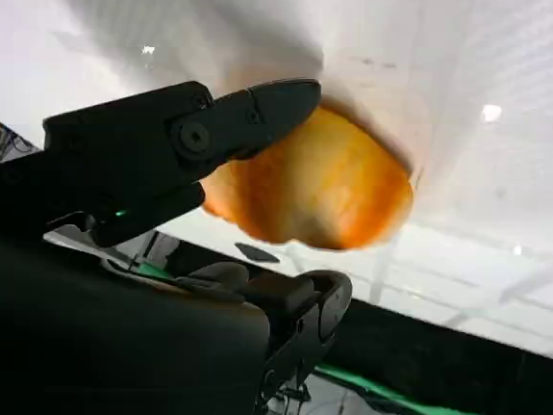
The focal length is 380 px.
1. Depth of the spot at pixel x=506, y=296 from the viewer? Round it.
26 cm from the camera.
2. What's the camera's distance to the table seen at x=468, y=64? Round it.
About 10 cm.
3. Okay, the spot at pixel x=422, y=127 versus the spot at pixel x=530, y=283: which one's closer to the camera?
The closer one is the spot at pixel x=422, y=127.
